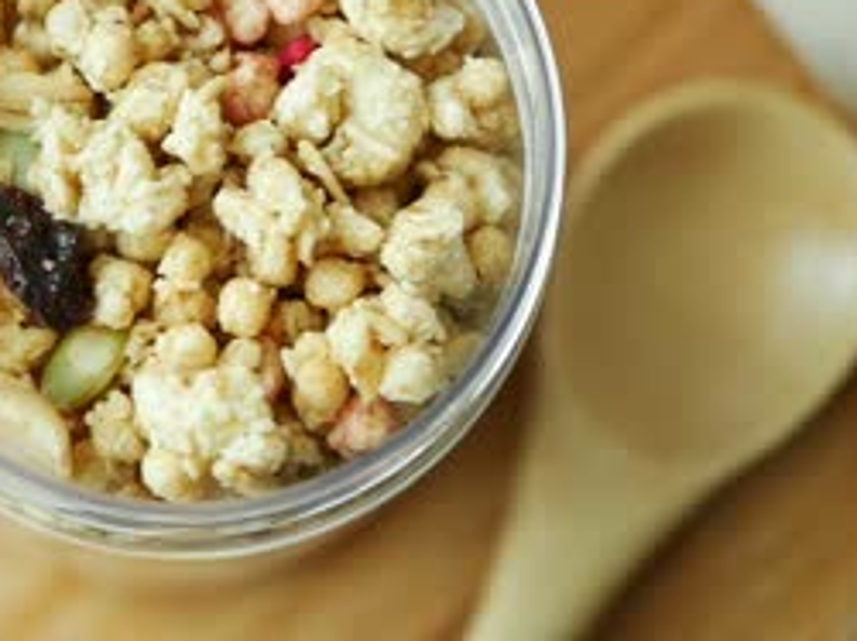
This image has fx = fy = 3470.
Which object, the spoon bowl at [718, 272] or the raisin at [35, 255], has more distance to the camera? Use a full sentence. From the camera's viewpoint, the farther of the spoon bowl at [718, 272] and the raisin at [35, 255] is the spoon bowl.
